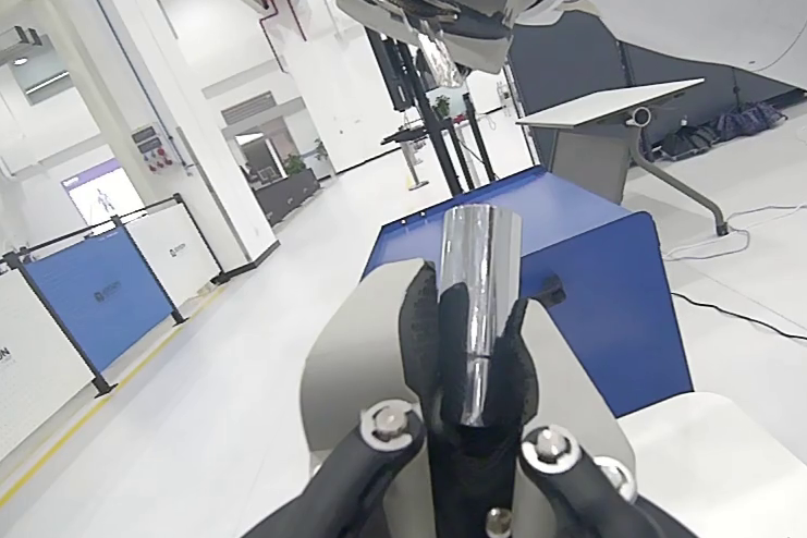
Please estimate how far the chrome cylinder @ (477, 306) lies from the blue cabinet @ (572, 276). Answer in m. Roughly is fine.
~0.54 meters

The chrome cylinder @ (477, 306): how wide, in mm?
~16 millimeters

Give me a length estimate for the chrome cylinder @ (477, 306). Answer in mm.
~52 millimeters

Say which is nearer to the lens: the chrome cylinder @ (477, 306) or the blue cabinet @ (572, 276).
the chrome cylinder

